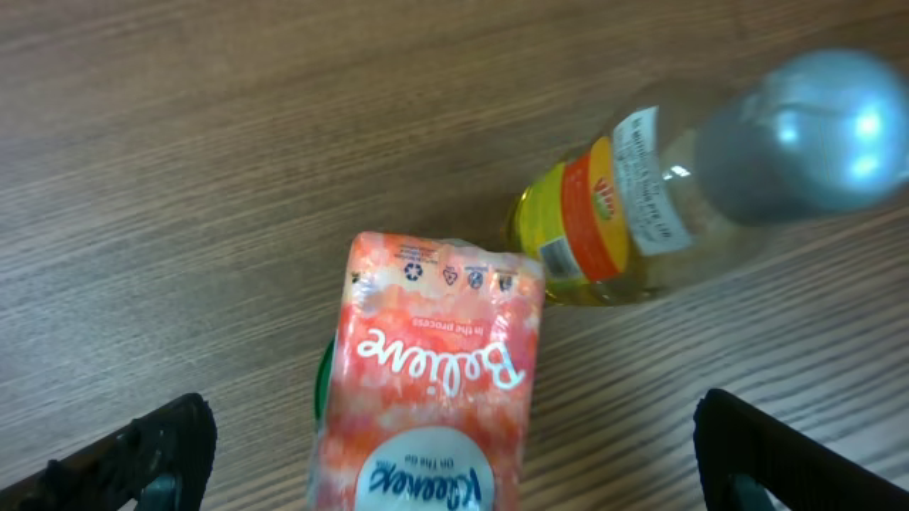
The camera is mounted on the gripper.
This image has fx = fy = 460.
<question>how much do i slide the jaws over and up or down so they're lined up on the silver cap @ (803, 146)</question>
<answer>2.5 inches right, 2.1 inches up</answer>
<question>Say whether the arm needs to shift left or right to align with the barcode @ (557, 256).</question>
<answer>right</answer>
<question>How far off is the red packet @ (423, 423) from the fingertips in each gripper direction?</question>
<answer>0.3 inches left, 0.7 inches down, 0.7 inches forward</answer>
<question>Say the depth of the silver cap @ (803, 146).</question>
<answer>3.2 inches</answer>
<question>What's the along-axis gap between the gripper tips and the barcode @ (557, 256)?</question>
<answer>3.3 inches</answer>
